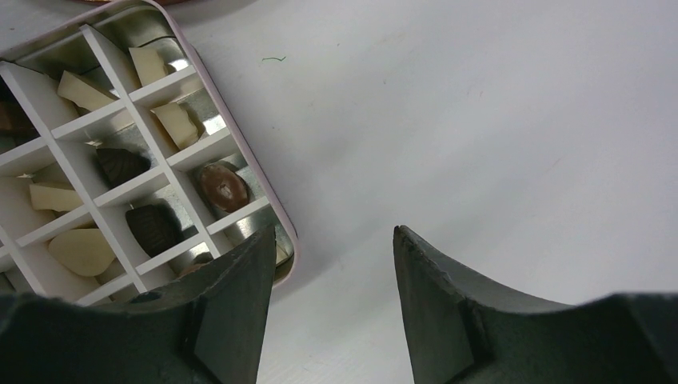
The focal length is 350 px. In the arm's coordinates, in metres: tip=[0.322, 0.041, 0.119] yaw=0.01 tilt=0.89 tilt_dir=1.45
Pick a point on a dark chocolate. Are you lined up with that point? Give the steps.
Dark chocolate: pixel (149, 222)
Where the gripper would land if lowered vertically: (311, 214)
Gap right in the picture ≈ -0.103 m
Gap up in the picture ≈ -0.002 m
Picture right, in the arm's axes = (cos(yaw), sin(yaw)) = (cos(0.01), sin(0.01)) = (1.000, 0.010)
Picture up, in the arm's axes = (-sin(yaw), cos(yaw)) = (-0.010, 1.000)
Move = gap right × picture right + gap up × picture up = -0.103 × (1.000, 0.010) + (-0.002) × (-0.010, 1.000) = (-0.103, -0.003) m
Goal = tip + move = (0.322, 0.041) + (-0.103, -0.003) = (0.219, 0.038) m
Distance to move = √((-0.103)² + (-0.003)²) = 0.103 m
Lined up (within 0.02 m)? 0.103 ≥ 0.02, so no
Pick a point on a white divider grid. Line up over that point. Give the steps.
White divider grid: pixel (66, 130)
Where the gripper would land if lowered vertically: (311, 214)
Gap right in the picture ≈ -0.138 m
Gap up in the picture ≈ 0.051 m
Picture right, in the arm's axes = (cos(yaw), sin(yaw)) = (cos(0.01), sin(0.01)) = (1.000, 0.010)
Picture up, in the arm's axes = (-sin(yaw), cos(yaw)) = (-0.010, 1.000)
Move = gap right × picture right + gap up × picture up = -0.138 × (1.000, 0.010) + 0.051 × (-0.010, 1.000) = (-0.139, 0.050) m
Goal = tip + move = (0.322, 0.041) + (-0.139, 0.050) = (0.183, 0.091) m
Distance to move = √((-0.139)² + 0.050²) = 0.148 m
Already lined up (within 0.02 m)? 0.148 ≥ 0.02, so no
